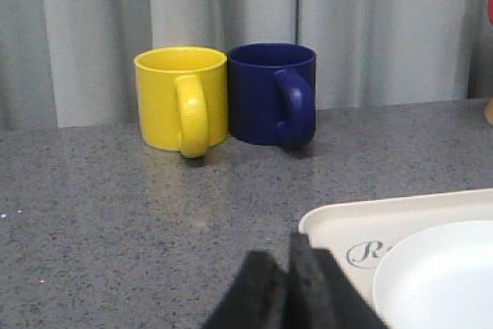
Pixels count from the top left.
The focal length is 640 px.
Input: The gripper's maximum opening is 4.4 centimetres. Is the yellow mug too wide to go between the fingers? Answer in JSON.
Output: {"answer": true}
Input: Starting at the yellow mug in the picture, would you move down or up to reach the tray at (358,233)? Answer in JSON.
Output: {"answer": "down"}
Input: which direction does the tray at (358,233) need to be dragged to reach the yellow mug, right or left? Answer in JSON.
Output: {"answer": "left"}
